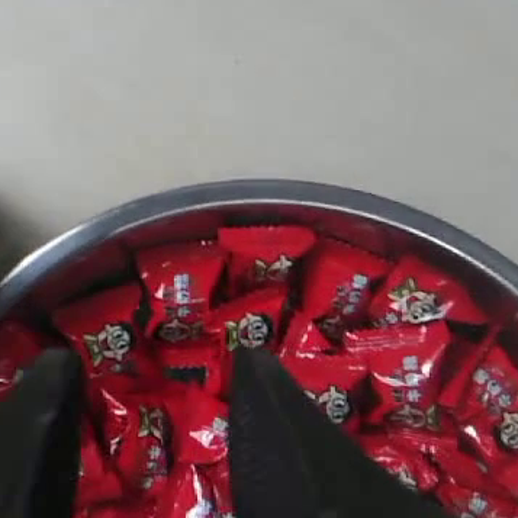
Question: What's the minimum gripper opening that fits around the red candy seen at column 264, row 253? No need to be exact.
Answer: 18 millimeters.

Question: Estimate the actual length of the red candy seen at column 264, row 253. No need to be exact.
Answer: 27 millimeters.

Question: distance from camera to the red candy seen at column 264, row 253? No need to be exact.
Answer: 216 millimeters.

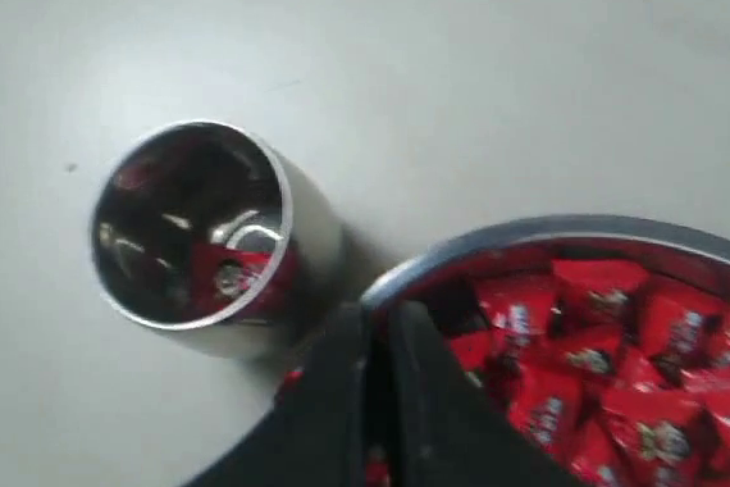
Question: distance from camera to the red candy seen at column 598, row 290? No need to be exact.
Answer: 209 millimeters.

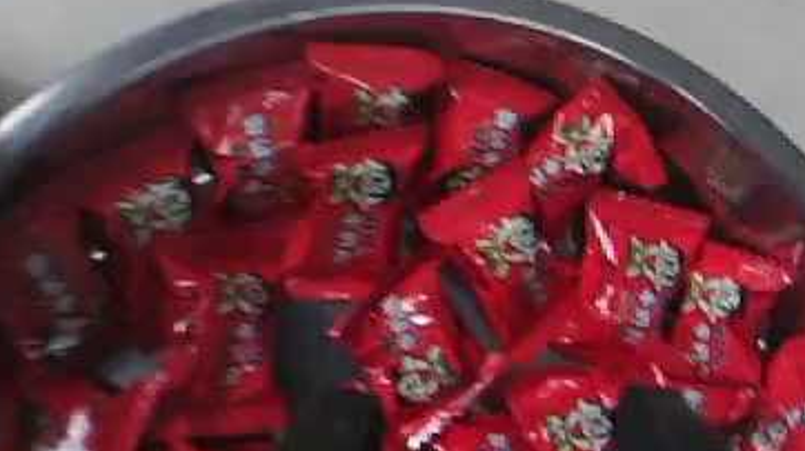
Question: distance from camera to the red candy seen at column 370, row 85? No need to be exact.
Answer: 237 millimeters.

